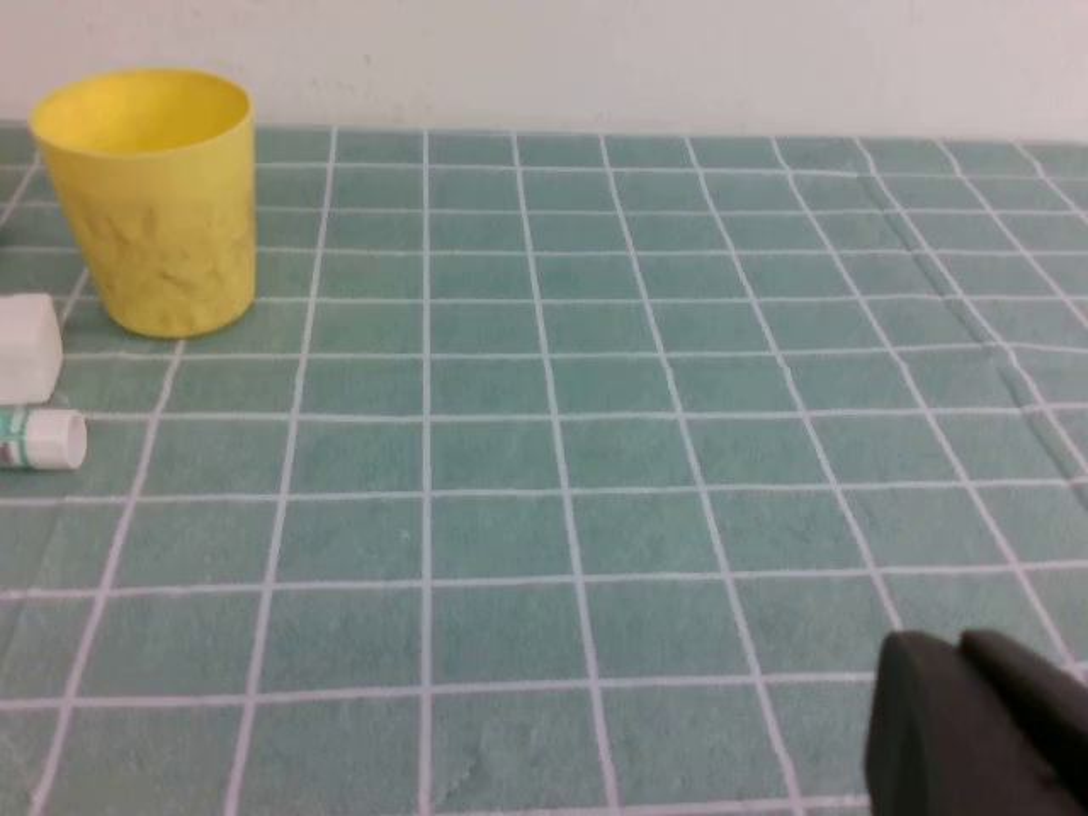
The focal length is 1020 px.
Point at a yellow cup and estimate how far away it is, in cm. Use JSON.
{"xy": [150, 203], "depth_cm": 36.9}
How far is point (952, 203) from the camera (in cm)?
57.1
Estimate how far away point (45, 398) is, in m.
0.385
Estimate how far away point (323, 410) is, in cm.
39.5
